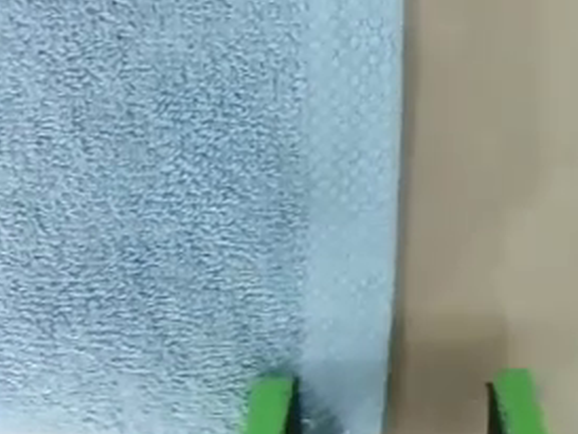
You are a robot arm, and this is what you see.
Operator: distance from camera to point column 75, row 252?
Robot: 5.9 in
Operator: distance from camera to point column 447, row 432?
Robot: 6.3 in
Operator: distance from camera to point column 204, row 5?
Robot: 5.2 in
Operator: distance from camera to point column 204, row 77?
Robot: 5.4 in
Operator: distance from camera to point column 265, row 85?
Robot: 5.4 in
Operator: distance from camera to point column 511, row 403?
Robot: 5.3 in
